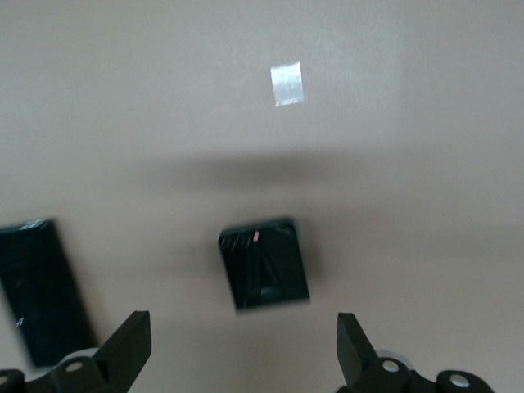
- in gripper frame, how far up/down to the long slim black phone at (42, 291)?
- down by 1.7 in
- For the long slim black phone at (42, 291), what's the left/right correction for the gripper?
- left by 8.4 in
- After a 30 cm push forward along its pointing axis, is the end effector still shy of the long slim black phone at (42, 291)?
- no
